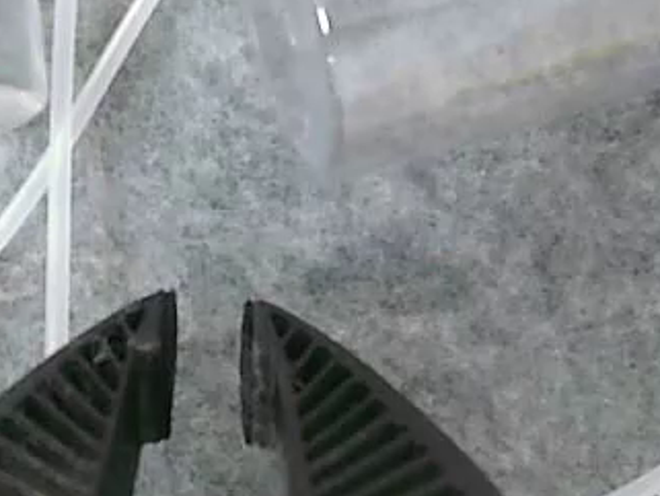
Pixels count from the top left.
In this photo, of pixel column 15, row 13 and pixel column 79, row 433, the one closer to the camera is pixel column 79, row 433.
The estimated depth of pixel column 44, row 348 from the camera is 15.8 cm.
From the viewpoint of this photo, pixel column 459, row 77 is 14.9 cm away.
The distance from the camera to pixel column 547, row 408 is 17.1 cm.
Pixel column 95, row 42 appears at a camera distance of 16.1 cm.
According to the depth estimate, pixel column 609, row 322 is 17.3 cm from the camera.
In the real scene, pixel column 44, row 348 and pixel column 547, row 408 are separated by 9.0 cm, point to point.
